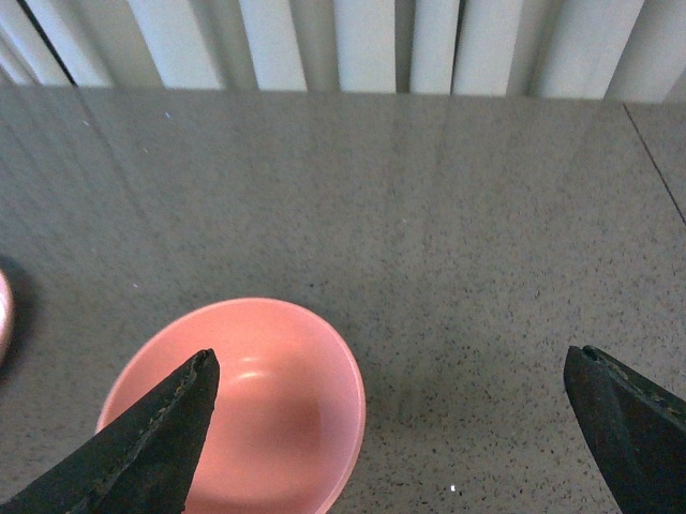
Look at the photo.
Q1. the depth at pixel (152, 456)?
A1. About 0.072 m.

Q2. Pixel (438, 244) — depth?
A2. About 0.353 m.

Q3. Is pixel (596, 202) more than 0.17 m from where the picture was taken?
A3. Yes.

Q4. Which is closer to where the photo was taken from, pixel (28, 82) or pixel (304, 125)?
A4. Pixel (304, 125).

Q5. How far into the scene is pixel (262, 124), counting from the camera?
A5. About 0.477 m.

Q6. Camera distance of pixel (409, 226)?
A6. About 0.368 m.

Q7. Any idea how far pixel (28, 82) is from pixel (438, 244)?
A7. About 0.579 m.

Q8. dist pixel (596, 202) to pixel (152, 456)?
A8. About 0.407 m.

